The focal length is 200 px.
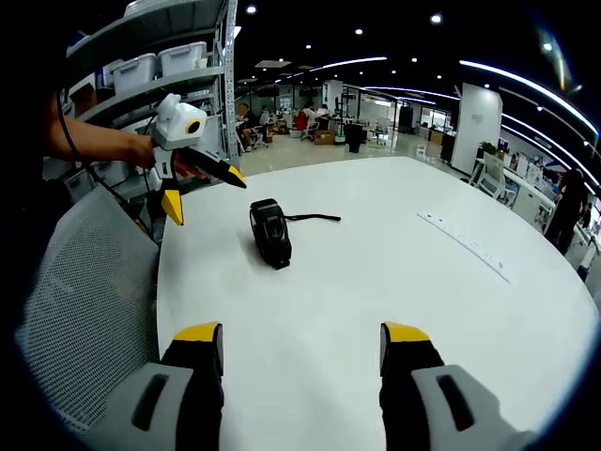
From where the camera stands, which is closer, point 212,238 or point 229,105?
point 212,238

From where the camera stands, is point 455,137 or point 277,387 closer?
point 277,387

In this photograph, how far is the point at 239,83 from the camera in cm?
452.3

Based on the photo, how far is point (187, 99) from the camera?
144.1 centimetres

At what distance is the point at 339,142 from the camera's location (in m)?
4.499

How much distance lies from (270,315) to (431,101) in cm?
703.2

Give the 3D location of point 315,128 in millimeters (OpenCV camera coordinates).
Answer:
(324, -2620, 4541)

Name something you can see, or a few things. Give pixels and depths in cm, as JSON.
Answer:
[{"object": "tape measure", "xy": [269, 232], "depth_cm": 27.9}]

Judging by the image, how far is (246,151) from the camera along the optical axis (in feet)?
13.410

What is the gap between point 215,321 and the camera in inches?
8.63

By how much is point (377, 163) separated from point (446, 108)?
6.064m

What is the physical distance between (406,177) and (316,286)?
24.42 inches

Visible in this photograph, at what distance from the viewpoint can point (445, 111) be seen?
397.6 cm

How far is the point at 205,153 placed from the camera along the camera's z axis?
0.974 ft

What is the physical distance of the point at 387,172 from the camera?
702 millimetres

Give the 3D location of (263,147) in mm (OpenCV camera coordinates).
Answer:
(-955, -2037, 4406)

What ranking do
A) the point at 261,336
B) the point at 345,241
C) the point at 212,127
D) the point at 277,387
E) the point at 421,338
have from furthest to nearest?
the point at 212,127, the point at 345,241, the point at 261,336, the point at 277,387, the point at 421,338

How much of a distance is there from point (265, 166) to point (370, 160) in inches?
101.46
